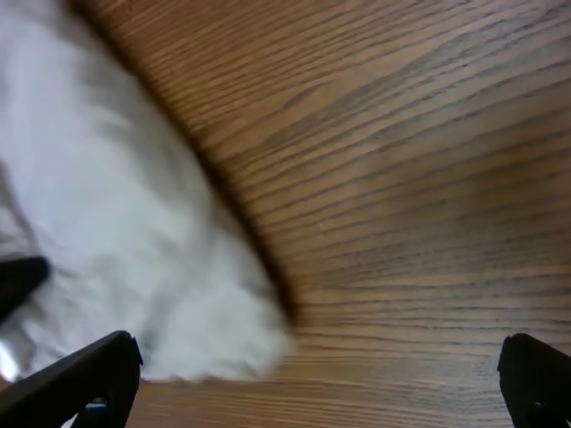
What's the depth of pixel (339, 142) in this frame? [cm] Round it. Say it as you would aloud.
Twenty-two centimetres
How far does the camera sit from pixel (458, 92)? [cm] Round it. Say it as you would aloud.
Eighteen centimetres
Pixel (519, 50) is how far from the camera? [cm] Round it. Say it as you would aloud.
Seventeen centimetres
